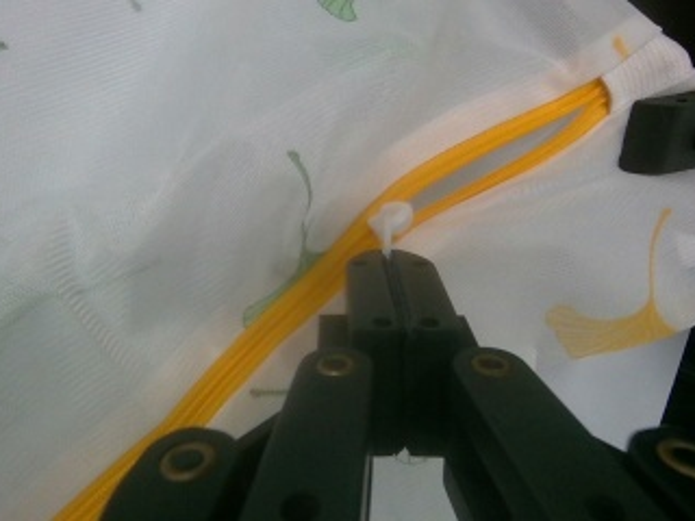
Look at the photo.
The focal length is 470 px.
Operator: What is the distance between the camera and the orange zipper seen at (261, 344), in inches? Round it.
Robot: 5
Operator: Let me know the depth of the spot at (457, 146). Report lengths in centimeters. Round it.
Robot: 16
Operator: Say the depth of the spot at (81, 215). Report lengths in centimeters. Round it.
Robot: 12
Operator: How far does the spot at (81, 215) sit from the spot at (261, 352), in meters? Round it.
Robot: 0.06
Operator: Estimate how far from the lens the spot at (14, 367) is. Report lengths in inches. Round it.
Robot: 3
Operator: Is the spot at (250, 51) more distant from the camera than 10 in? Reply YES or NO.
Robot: NO
